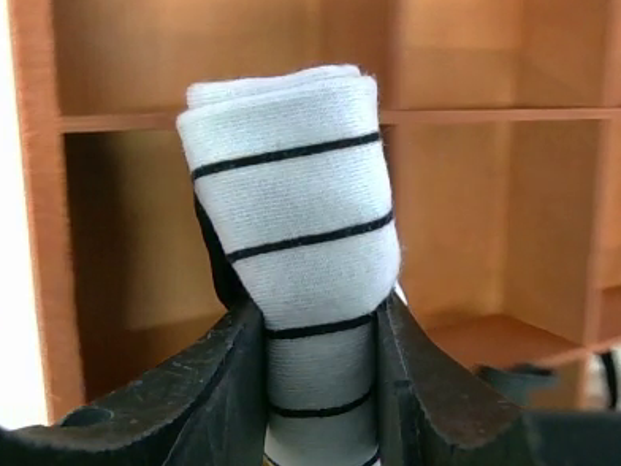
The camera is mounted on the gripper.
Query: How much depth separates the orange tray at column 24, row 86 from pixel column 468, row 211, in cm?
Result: 11.3 centimeters
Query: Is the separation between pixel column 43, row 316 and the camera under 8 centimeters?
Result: no
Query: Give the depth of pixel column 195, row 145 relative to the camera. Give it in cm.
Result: 11.7 centimeters
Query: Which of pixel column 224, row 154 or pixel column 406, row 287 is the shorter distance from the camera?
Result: pixel column 224, row 154
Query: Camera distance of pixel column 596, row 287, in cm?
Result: 21.4 centimeters
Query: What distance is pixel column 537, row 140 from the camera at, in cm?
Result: 22.8 centimeters
